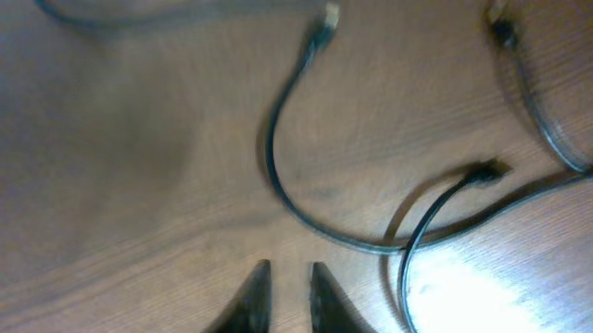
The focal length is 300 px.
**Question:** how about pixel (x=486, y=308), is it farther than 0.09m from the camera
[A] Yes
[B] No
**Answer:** [A] Yes

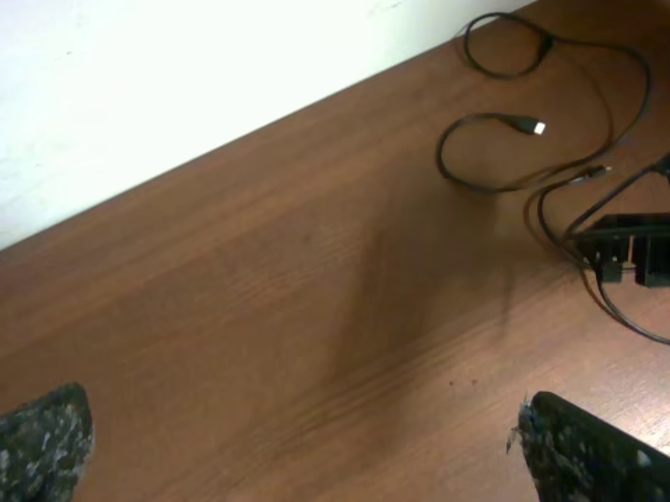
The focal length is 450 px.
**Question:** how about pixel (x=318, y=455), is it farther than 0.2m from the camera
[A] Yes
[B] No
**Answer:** [A] Yes

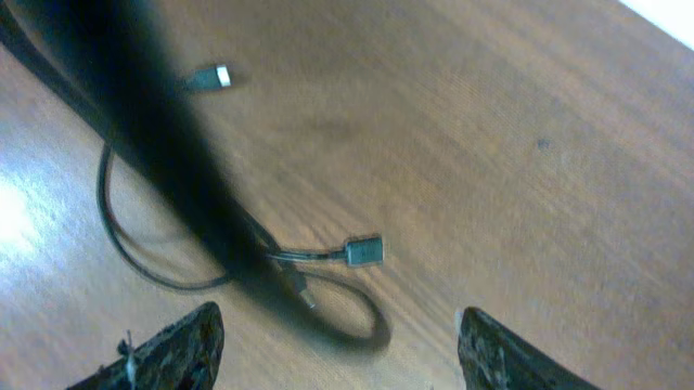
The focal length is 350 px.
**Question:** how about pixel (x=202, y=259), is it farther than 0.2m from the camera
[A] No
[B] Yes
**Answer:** [B] Yes

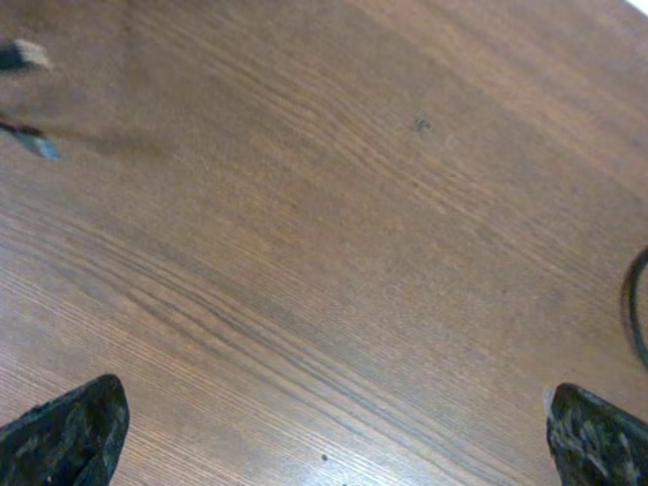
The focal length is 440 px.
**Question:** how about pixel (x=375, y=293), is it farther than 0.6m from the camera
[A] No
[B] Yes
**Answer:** [A] No

